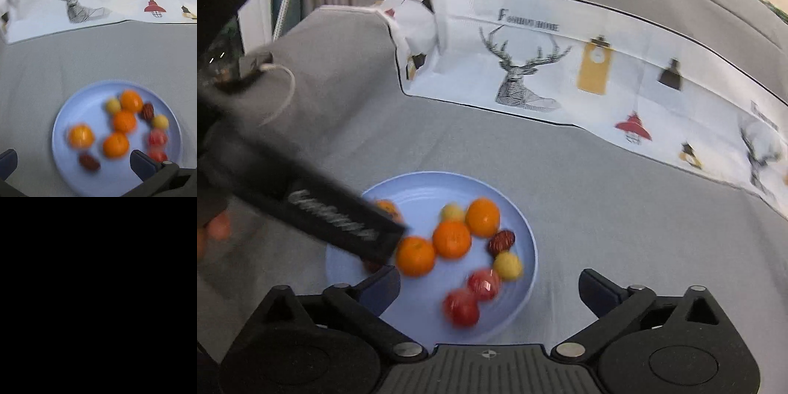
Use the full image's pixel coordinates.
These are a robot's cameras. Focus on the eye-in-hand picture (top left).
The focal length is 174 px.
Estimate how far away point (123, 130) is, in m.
0.251
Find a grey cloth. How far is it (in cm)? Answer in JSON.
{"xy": [126, 51], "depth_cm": 36.3}
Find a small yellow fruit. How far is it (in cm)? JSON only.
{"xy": [112, 105], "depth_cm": 27.4}
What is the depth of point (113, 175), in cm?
23.7
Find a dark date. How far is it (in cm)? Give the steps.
Pixel: (89, 161)
Edge pixels: (79, 155), (98, 170)
Apparent span = √((98 − 79)² + (170 − 155)²) = 24 px
True span ≈ 3.5 cm
Distance = focal length × true span / apparent span = 174 × 3.5 / 24 = 25.4 cm
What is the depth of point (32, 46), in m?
0.400
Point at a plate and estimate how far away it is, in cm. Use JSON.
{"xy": [73, 114], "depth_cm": 28.1}
